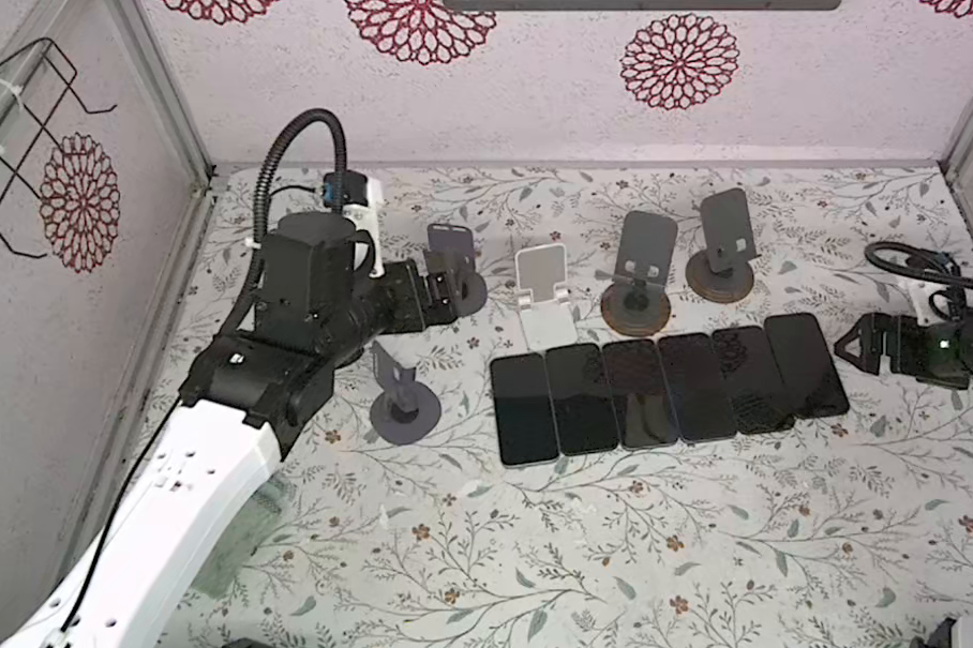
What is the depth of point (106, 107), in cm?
89.8
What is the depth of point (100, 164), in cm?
101.4
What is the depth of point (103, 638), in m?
0.412
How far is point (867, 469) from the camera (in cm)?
92.8
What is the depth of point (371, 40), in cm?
110.9
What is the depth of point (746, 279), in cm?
109.9
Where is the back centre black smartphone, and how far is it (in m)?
(532, 437), 0.948 m
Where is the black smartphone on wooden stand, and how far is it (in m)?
(584, 406), 0.990 m
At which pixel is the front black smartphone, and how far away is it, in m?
(694, 371), 1.009 m
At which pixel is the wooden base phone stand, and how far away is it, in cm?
(637, 303), 106.1 cm
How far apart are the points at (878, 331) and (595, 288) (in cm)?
37.0
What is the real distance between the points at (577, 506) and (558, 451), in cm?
6.7
